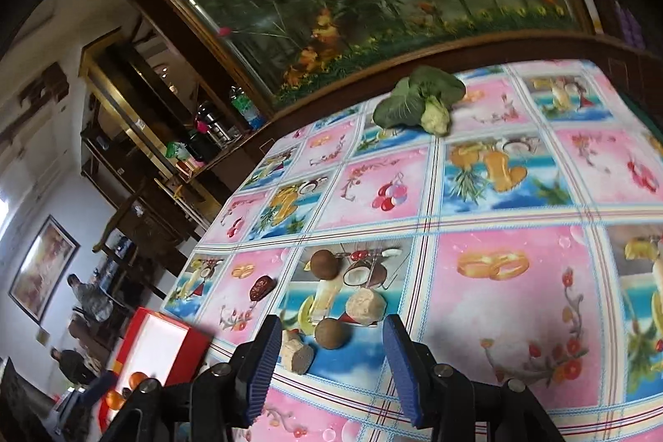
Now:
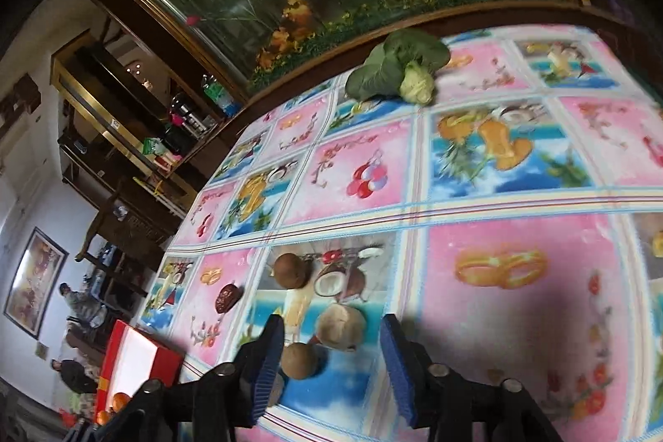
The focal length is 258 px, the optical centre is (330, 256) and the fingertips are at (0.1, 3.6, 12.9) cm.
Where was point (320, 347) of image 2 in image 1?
[346, 324]
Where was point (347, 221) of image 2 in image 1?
[372, 228]
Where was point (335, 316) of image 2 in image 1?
[361, 299]
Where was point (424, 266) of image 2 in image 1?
[433, 263]
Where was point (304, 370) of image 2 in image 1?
[332, 342]
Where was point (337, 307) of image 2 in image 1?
[362, 293]
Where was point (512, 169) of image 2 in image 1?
[508, 191]
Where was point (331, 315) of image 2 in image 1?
[358, 298]
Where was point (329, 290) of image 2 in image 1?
[356, 281]
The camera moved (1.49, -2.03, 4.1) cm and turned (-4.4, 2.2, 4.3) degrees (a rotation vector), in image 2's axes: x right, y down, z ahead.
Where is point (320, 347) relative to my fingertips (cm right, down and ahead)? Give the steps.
Match in image 1: (346, 324)
Lens distortion: small
With the camera's turn undone = (346, 324) rotated by (4.4, -2.2, -4.3) degrees = (340, 302)
Shift in y = 302 − 347 = -45 px
Pixels from centre = 302 − 256 = 46 px
Depth = (focal length × move down − pixels from centre × move ahead) / shift = (258 × (-2.03) − 46 × 4.1) / (-45) = (-523.74 − 188.6) / (-45) = -712.34 / (-45) = 15.8 cm
Right of the camera ≈ -0.7 cm
Down from the camera ≈ 5.8 cm
From the fingertips = (right, down, depth) − fingertips = (-0.7, 5.8, 15.8) − (0.1, 3.6, 12.9) = (-0.8, 2.2, 2.9) cm
Would the fingertips close on that exact spot? no
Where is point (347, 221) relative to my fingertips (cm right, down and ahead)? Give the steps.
Match in image 1: (372, 228)
Lens distortion: small
With the camera's turn undone = (372, 228) rotated by (4.4, -2.2, -4.3) degrees = (359, 205)
Shift in y = 205 − 221 = -16 px
Pixels from centre = 205 − 256 = -51 px
Depth = (focal length × move down − pixels from centre × move ahead) / shift = (258 × (-2.03) − (-51) × 4.1) / (-16) = (-523.74 − (-209.1)) / (-16) = -314.64 / (-16) = 19.7 cm
Right of the camera = (x − centre x) × depth / focal length = (347 − 330) × 19.7 / 258 = 1.3 cm
Down from the camera = (y − centre y) × depth / focal length = (221 − 256) × 19.7 / 258 = -2.7 cm
From the fingertips = (right, down, depth) − fingertips = (1.3, -2.7, 19.7) − (0.1, 3.6, 12.9) = (1.2, -6.3, 6.8) cm
Would the fingertips close on that exact spot? no
